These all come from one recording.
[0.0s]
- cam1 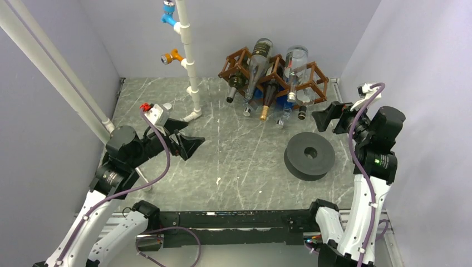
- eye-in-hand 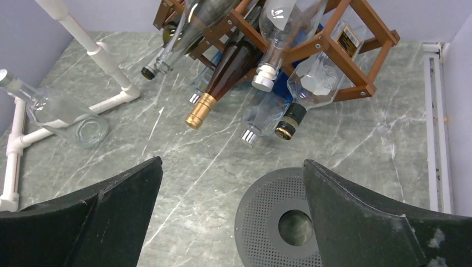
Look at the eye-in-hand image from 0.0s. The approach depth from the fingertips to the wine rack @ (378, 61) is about two hundred forty-eight millimetres.
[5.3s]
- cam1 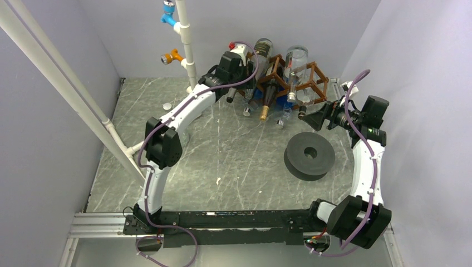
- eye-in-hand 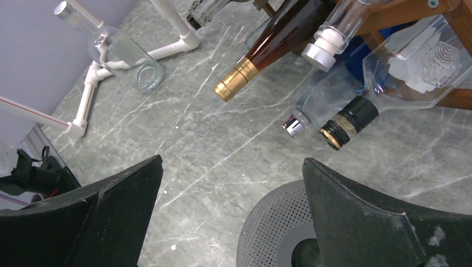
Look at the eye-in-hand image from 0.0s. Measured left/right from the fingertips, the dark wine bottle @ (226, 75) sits twenty-two millimetres left.
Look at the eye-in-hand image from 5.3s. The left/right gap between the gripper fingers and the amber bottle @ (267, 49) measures forty-one millimetres right.
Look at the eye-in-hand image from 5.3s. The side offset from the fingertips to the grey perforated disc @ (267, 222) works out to forty-one millimetres right.
